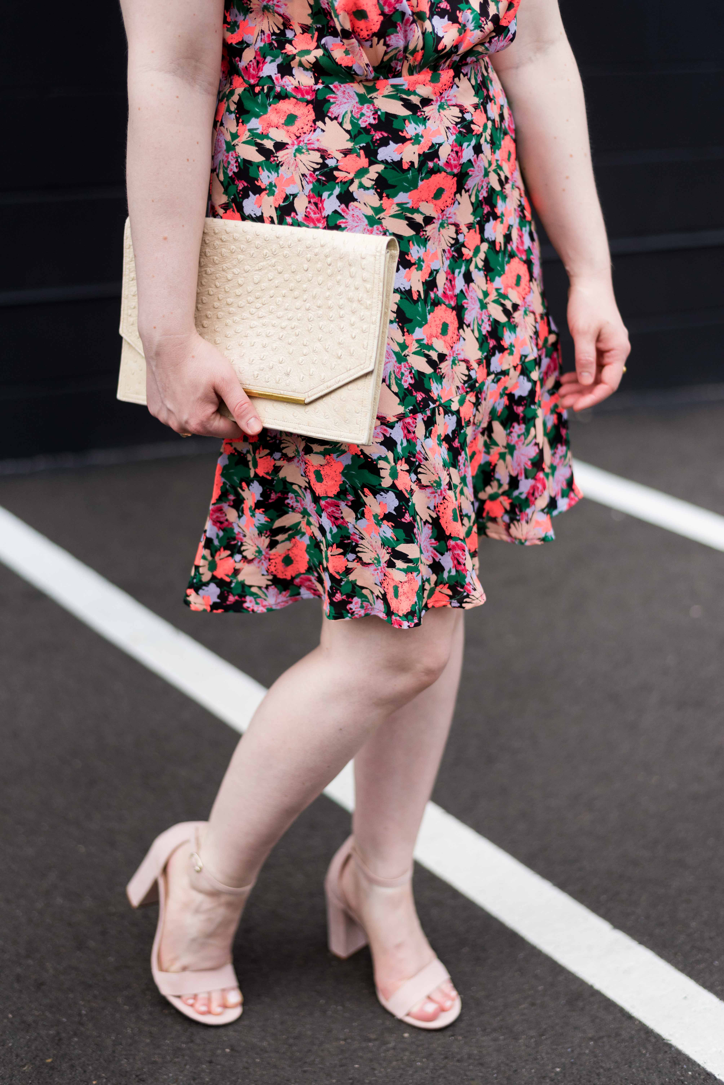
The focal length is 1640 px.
Prompt: Can the hand, opened 0.45 m, get around the cream clutch at (287, 322)?
Response: Yes

Prompt: what's the real distance the blush block heel sandal at (154, 893) to the cream clutch at (287, 322)
[m] Tell me briefly.
Response: approx 0.74 m

Prompt: Pick the nearer of the cream clutch at (287, 322) and the blush block heel sandal at (154, 893). Tell me briefly.
Response: Pretty sure it's the cream clutch.

